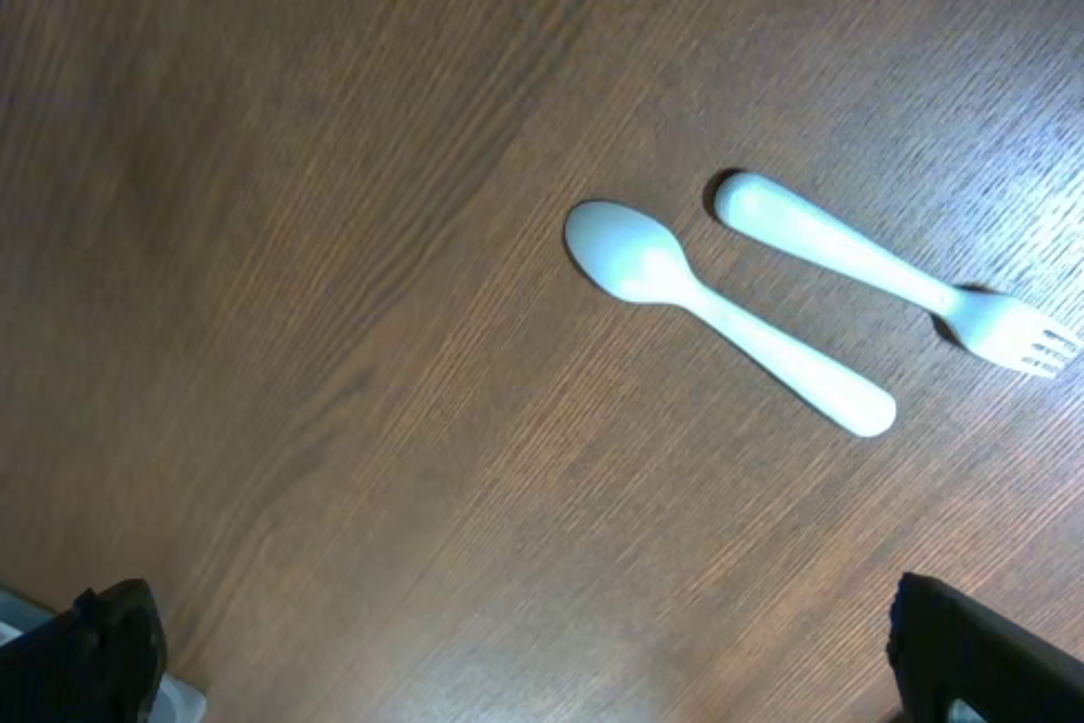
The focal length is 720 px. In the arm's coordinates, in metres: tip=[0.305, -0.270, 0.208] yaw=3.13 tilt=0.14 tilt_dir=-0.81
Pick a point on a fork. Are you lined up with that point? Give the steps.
Fork: pixel (1005, 329)
Spot straight below the gripper: (562, 273)
Gap right in the image ~ 0.172 m
Gap up in the image ~ -0.015 m
Image right, in the arm's axes = (cos(yaw), sin(yaw)) = (cos(3.13), sin(3.13)) = (-1.000, 0.012)
Image up, in the arm's axes = (-sin(yaw), cos(yaw)) = (-0.012, -1.000)
Move = gap right * image right + gap up * image up = 0.172 * (-1.000, 0.012) + (-0.015) * (-0.012, -1.000) = (-0.172, 0.017) m
New position = tip + move = (0.305, -0.270) + (-0.172, 0.017) = (0.133, -0.253) m
Length of the move = sqrt((-0.172)**2 + 0.017**2) = 0.173 m
Lined up (within 0.02 m)? 0.173 >= 0.02, so no
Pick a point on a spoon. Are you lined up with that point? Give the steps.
Spoon: pixel (626, 249)
Spot straight below the gripper: (562, 273)
Gap right in the image ~ 0.025 m
Gap up in the image ~ 0.012 m
Image right, in the arm's axes = (cos(yaw), sin(yaw)) = (cos(3.13), sin(3.13)) = (-1.000, 0.012)
Image up, in the arm's axes = (-sin(yaw), cos(yaw)) = (-0.012, -1.000)
Move = gap right * image right + gap up * image up = 0.025 * (-1.000, 0.012) + 0.012 * (-0.012, -1.000) = (-0.025, -0.012) m
New position = tip + move = (0.305, -0.270) + (-0.025, -0.012) = (0.280, -0.282) m
Length of the move = sqrt((-0.025)**2 + (-0.012)**2) = 0.028 m
Lined up (within 0.02 m)? 0.028 >= 0.02, so no
